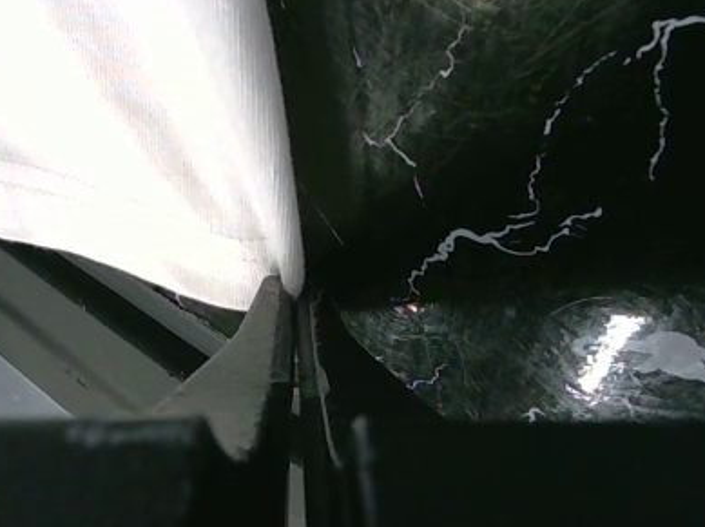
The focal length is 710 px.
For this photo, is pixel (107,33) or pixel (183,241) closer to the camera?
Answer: Pixel (107,33)
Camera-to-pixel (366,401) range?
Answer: 8.7 cm
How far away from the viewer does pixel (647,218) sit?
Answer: 9.3 cm
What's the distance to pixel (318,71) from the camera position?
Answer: 10.9 cm
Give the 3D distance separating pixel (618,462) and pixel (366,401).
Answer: 5.3 cm
